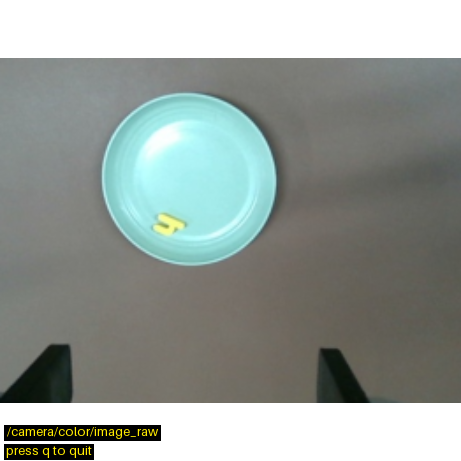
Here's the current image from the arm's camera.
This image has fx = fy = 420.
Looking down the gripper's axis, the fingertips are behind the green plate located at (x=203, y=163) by 33.9cm.
